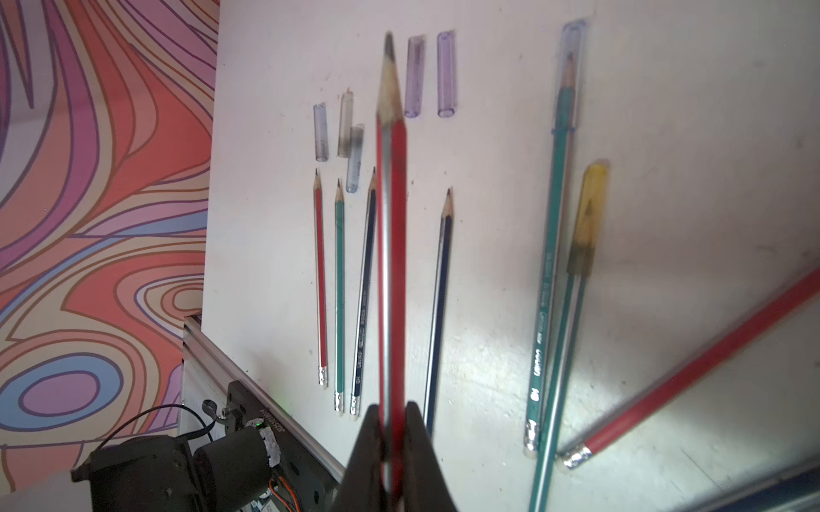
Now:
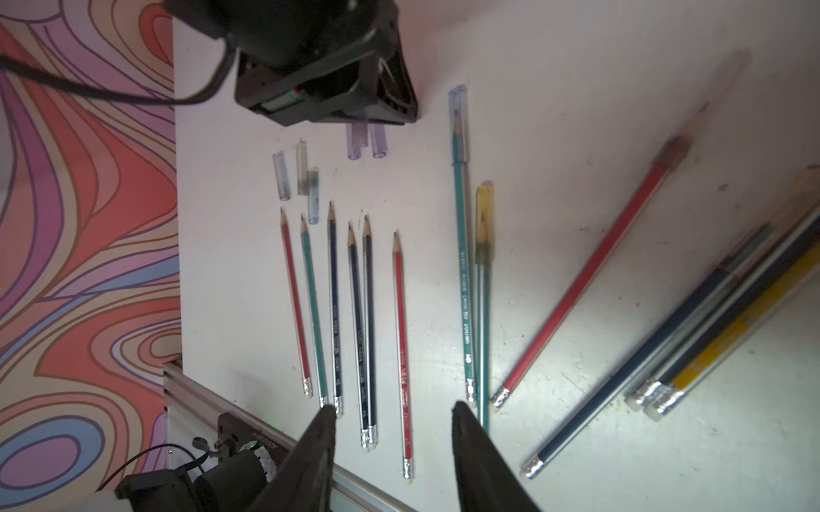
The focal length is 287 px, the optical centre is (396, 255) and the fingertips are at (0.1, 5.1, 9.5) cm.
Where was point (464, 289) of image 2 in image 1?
[544, 303]
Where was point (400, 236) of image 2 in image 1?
[456, 219]
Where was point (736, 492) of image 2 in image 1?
out of view
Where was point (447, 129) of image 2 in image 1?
[552, 81]
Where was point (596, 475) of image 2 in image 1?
out of view
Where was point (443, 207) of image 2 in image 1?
[526, 189]
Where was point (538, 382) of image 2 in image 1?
[638, 450]
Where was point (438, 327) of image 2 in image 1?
[496, 345]
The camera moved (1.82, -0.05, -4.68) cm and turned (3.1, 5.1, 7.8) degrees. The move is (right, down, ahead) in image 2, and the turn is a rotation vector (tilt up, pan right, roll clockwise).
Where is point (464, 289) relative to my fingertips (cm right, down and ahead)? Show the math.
Same point in image 1: (544, 303)
Lens distortion: small
With the camera's turn undone = (544, 303) rotated by (-3.1, -5.1, -7.8) degrees = (520, 298)
Shift in x = 520 - 464 = 56 px
Pixels from centre = 520 - 396 = 124 px
Depth = (focal length · move right - pixels from centre · move ahead) / shift = (287 · 1.82 - 124 · (-4.68)) / 56 = (522.34 - (-580.32)) / 56 = 1102.66 / 56 = 19.7 cm
Right of the camera ≈ 4.6 cm
Down from the camera ≈ 2.1 cm
From the fingertips = (right, down, depth) - fingertips = (4.6, 2.1, 19.7) - (0.1, 5.1, 9.5) = (4.5, -3.0, 10.2) cm
Between the fingers? no
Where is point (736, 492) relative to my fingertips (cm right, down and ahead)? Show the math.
Same point in image 1: out of view, so can't triangulate
Depth ≈ 13.4 cm
Right of the camera ≈ 15.9 cm
Down from the camera ≈ 10.3 cm
From the fingertips = (right, down, depth) - fingertips = (15.9, 10.3, 13.4) - (0.1, 5.1, 9.5) = (15.8, 5.2, 3.9) cm
Between the fingers? no
